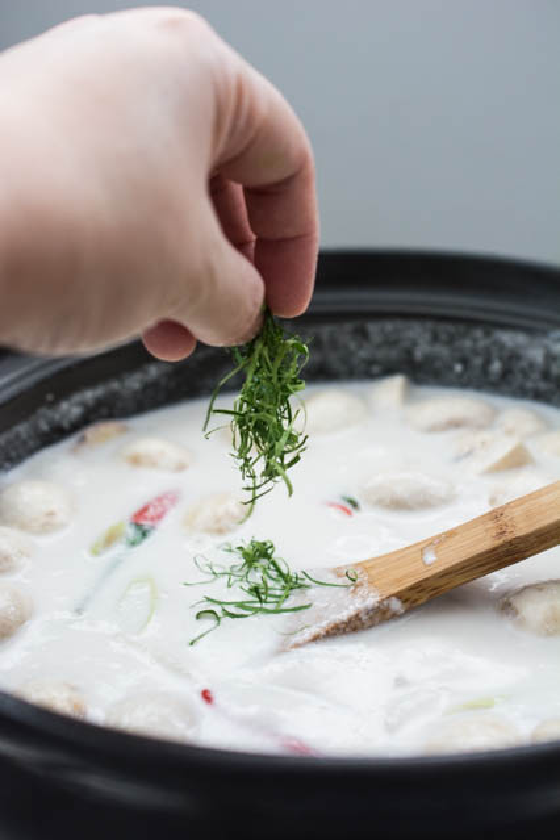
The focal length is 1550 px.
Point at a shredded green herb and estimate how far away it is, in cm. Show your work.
Pixel: (264, 409)
Edge pixels: (246, 517), (270, 312)
Size in the image = sqrt((270 - 246)**2 + (517 - 312)**2) = 206 px
Real size ~ 5.6 cm
Distance from the camera = focal length * real size / size in the image = 1550 * 5.6 / 206 = 42.1 cm
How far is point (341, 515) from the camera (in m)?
0.483
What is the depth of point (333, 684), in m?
0.403
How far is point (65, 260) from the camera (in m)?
0.287
